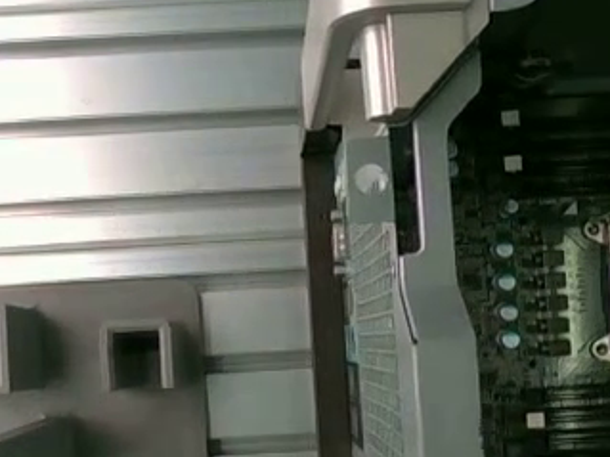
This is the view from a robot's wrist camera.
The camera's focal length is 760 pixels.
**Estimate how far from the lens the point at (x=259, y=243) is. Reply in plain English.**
Somewhere near 37.1 cm.

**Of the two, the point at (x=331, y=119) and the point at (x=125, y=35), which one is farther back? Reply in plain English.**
It would be the point at (x=125, y=35).

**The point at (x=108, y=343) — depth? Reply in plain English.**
I'd say 31.6 cm.

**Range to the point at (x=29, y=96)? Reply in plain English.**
Roughly 37.5 cm from the viewpoint.

